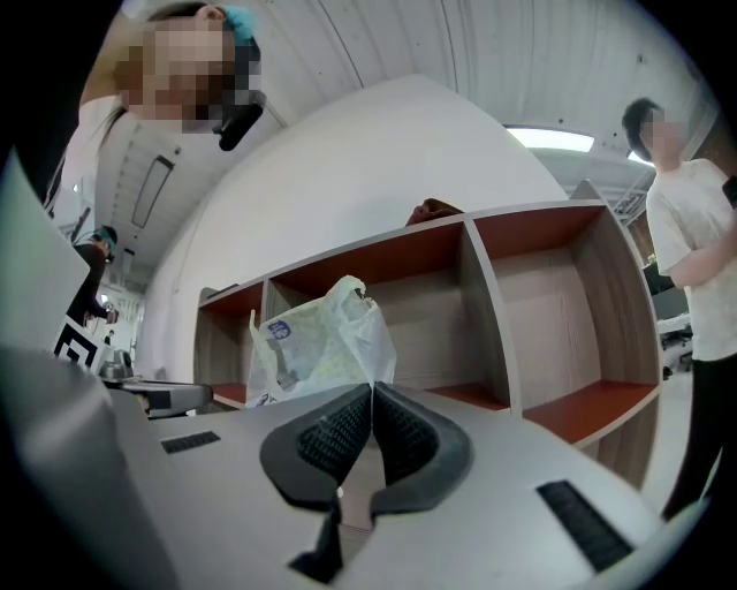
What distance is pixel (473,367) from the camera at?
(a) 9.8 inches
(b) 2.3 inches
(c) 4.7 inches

(a)

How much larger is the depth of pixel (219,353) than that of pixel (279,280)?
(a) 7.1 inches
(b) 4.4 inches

(b)

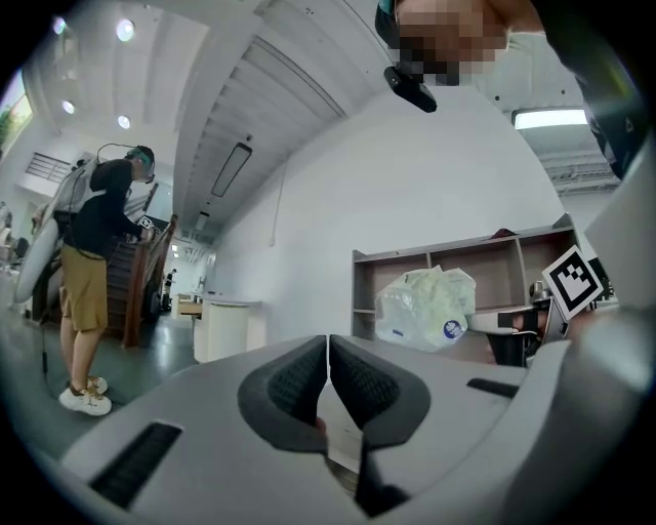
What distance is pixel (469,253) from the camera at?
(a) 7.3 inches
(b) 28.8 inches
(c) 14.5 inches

(c)

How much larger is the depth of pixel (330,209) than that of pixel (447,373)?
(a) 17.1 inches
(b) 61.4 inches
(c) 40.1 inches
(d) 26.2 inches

(c)

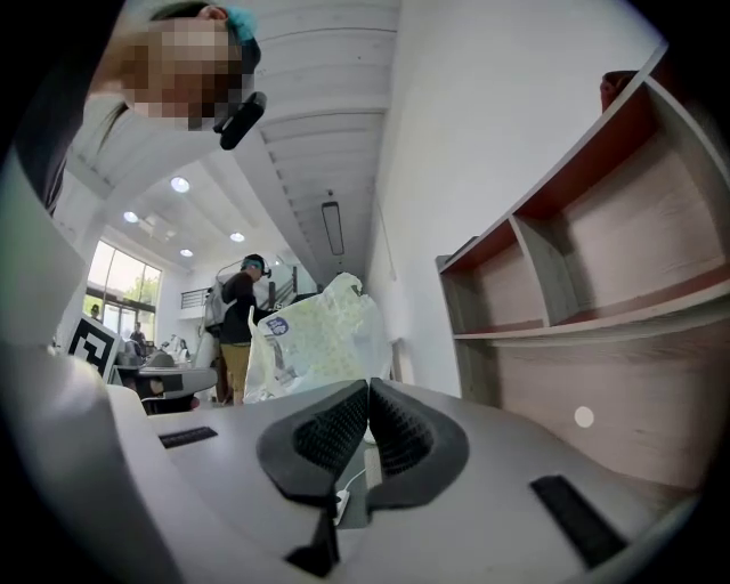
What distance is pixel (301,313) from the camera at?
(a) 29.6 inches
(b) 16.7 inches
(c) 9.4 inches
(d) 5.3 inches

(d)

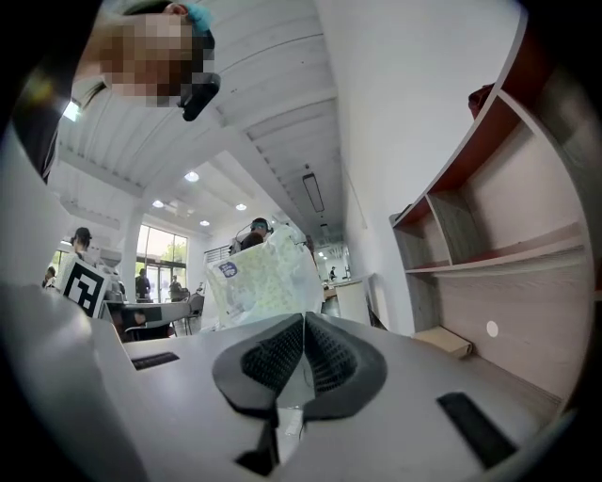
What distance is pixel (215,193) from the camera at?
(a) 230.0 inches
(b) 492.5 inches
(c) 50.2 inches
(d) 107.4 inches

(d)

